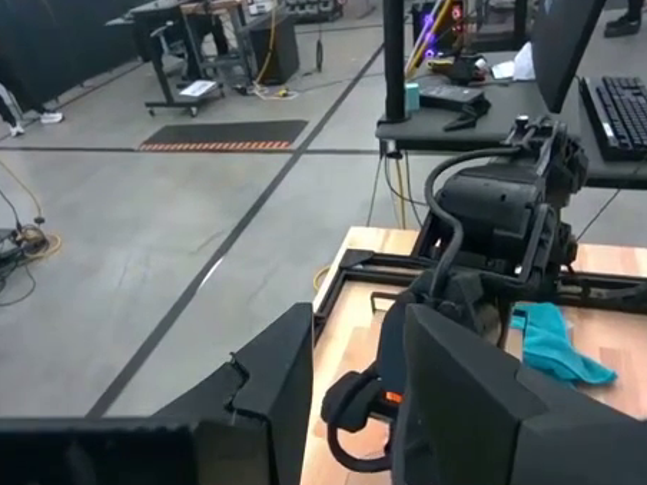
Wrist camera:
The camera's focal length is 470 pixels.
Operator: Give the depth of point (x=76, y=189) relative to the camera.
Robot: 11.7 feet
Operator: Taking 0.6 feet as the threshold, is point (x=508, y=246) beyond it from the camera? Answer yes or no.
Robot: Yes
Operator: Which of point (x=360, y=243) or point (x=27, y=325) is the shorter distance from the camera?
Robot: Point (x=360, y=243)
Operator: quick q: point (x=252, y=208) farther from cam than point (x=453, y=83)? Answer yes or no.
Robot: Yes
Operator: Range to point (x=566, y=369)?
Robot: 2.2 feet
